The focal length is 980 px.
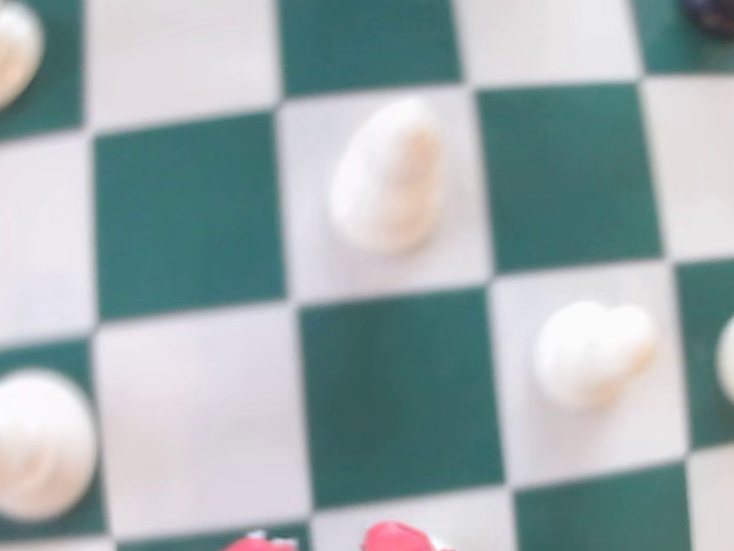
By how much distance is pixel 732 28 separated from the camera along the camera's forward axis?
0.185 meters

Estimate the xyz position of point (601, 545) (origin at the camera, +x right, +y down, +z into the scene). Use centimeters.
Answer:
(4.4, 4.9, 17.0)

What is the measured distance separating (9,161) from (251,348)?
60 mm

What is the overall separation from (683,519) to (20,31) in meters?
0.158

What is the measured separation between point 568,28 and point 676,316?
0.061 meters

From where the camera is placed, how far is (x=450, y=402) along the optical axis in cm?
17.4

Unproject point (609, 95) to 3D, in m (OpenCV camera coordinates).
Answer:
(0.049, -0.037, 0.186)

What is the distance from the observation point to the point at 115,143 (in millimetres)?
179

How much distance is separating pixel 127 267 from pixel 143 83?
3.7 centimetres

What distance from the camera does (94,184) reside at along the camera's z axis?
0.582ft

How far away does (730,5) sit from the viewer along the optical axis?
0.589 feet

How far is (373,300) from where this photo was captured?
176 mm

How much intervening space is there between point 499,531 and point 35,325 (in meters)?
0.093

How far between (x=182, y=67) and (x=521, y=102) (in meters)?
0.066

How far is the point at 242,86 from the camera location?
182mm

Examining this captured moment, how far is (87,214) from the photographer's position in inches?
6.94

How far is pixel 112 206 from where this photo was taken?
0.580 ft

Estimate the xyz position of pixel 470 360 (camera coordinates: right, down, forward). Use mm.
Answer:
(19, 15, 175)
